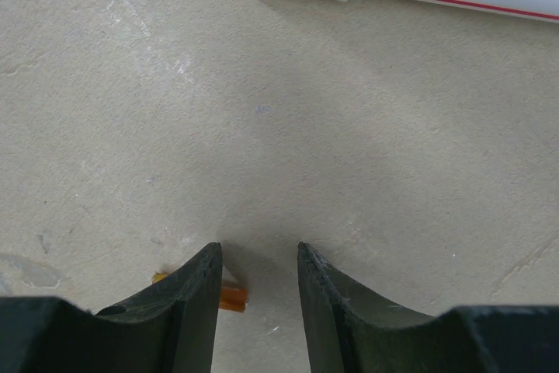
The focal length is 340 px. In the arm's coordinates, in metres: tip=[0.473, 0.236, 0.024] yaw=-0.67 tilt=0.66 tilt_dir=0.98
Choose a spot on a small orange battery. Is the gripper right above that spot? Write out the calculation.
Small orange battery: pixel (234, 301)
Going straight down, the gripper lands at: (260, 246)
Gap right in the picture ~ -0.012 m
Gap up in the picture ~ -0.025 m
Picture right, in the arm's axes = (cos(yaw), sin(yaw)) = (cos(-0.67), sin(-0.67)) = (0.784, -0.621)
Picture up, in the arm's axes = (-sin(yaw), cos(yaw)) = (0.621, 0.784)
Move = gap right * picture right + gap up * picture up = -0.012 * (0.784, -0.621) + (-0.025) * (0.621, 0.784) = (-0.025, -0.012) m
Target = tip + move = (0.473, 0.236) + (-0.025, -0.012) = (0.448, 0.224) m
Length of the move = sqrt((-0.025)**2 + (-0.012)**2) = 0.028 m
Lined up (within 0.02 m)? 0.028 >= 0.02, so no
